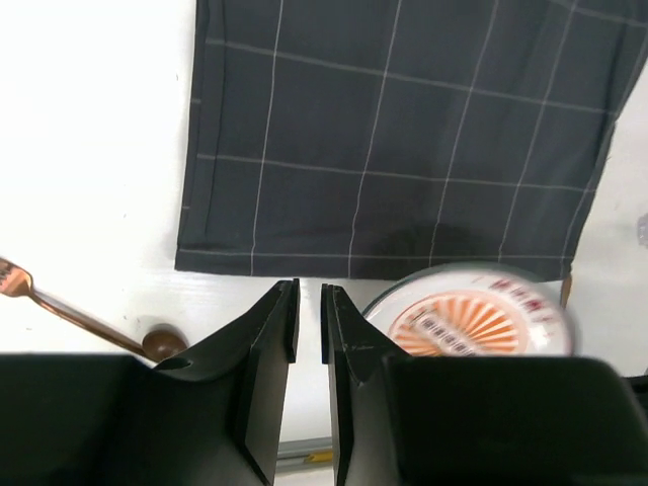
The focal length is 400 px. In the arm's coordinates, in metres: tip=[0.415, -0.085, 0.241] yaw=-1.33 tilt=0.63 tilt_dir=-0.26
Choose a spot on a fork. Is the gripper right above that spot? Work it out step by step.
Fork: pixel (16, 282)
Where the gripper would land: (235, 185)
Gap right in the picture ≈ -0.182 m
Gap up in the picture ≈ -0.070 m
Picture right, in the arm's axes = (cos(yaw), sin(yaw)) = (cos(-1.33), sin(-1.33)) = (0.238, -0.971)
Picture up, in the arm's axes = (-sin(yaw), cos(yaw)) = (0.971, 0.238)
Move = gap right × picture right + gap up × picture up = -0.182 × (0.238, -0.971) + (-0.070) × (0.971, 0.238) = (-0.111, 0.160) m
Target = tip + move = (0.415, -0.085) + (-0.111, 0.160) = (0.304, 0.075) m
Length of the move = √((-0.111)² + 0.160²) = 0.195 m
Lined up (within 0.02 m)? 0.195 ≥ 0.02, so no
